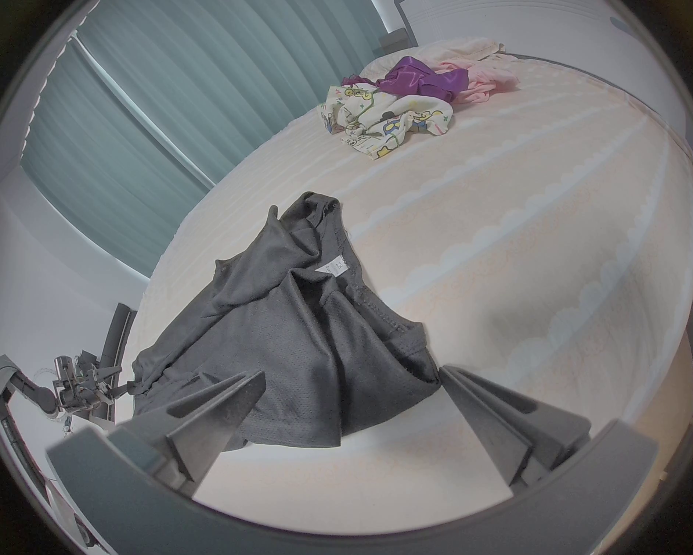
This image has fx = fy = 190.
depth of the spot at <430, 244>
I need it in millimetres. -> about 134 millimetres
depth of the spot at <468, 307>
I need it in millimetres. -> about 102 millimetres
depth of the spot at <346, 194>
I need it in millimetres. -> about 216 millimetres
depth of the spot at <295, 240>
I need it in millimetres. -> about 182 millimetres
depth of the spot at <252, 136>
I need it in millimetres. -> about 1165 millimetres
depth of the spot at <496, 344>
I need it in millimetres. -> about 85 millimetres
Give me the depth of the spot at <257, 146>. I need it in millimetres. -> about 1236 millimetres
How far is the spot at <295, 240> away from the spot at <252, 136> in millimetres? -> about 1588 millimetres
